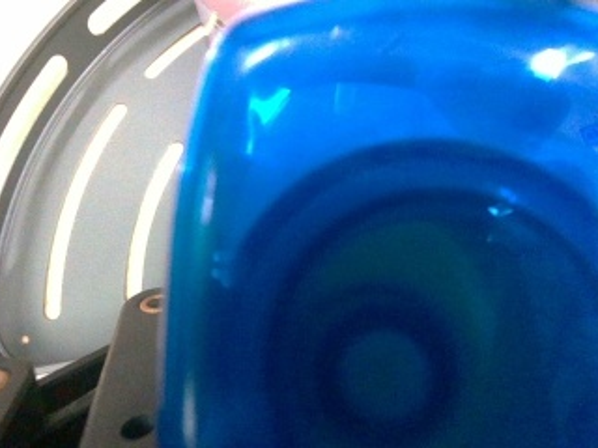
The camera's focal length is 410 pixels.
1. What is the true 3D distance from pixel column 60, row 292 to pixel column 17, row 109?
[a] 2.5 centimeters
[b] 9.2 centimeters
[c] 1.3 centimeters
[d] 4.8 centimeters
b
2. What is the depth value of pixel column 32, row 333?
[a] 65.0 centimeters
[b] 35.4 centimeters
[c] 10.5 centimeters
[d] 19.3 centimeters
d
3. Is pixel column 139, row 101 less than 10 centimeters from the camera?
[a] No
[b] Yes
a
